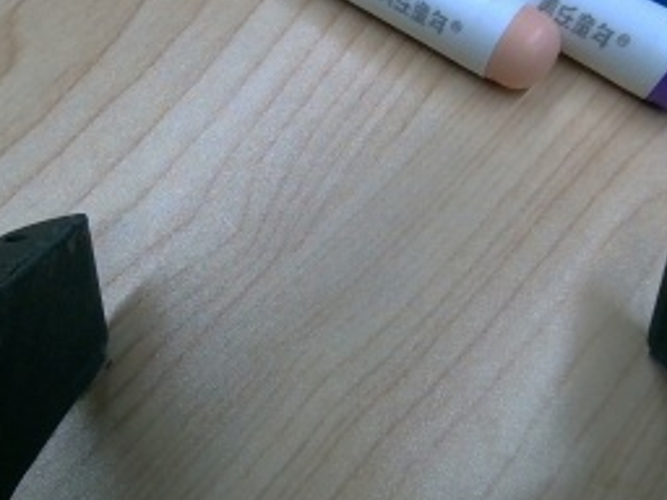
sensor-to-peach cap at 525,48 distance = 0.10 metres
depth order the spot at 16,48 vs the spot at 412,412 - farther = the spot at 16,48
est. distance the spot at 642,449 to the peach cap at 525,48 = 0.07 metres
